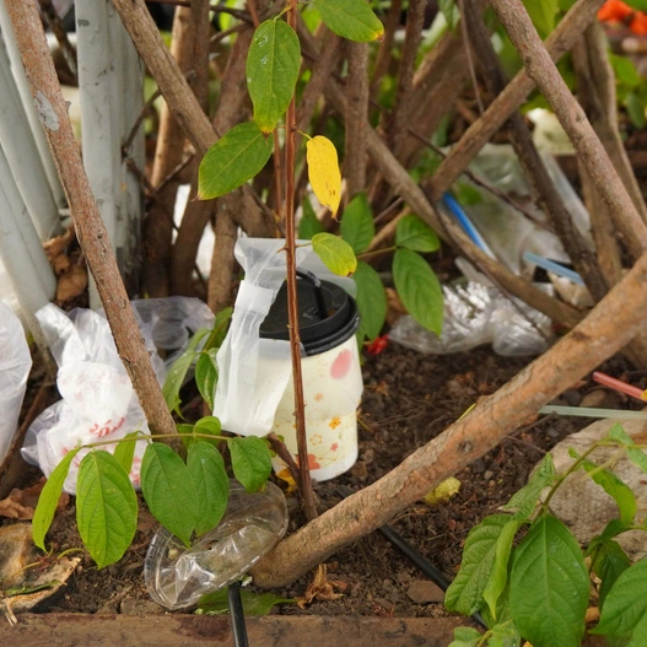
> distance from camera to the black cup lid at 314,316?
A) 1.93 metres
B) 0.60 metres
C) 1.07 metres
C
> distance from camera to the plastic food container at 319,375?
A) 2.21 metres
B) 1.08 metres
B
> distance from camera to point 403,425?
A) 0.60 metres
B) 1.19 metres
B
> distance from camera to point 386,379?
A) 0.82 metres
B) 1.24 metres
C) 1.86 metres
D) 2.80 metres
B
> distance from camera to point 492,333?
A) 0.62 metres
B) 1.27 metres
B
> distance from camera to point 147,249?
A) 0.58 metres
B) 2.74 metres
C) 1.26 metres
C
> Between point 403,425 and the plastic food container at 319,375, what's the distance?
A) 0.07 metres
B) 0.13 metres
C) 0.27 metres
B
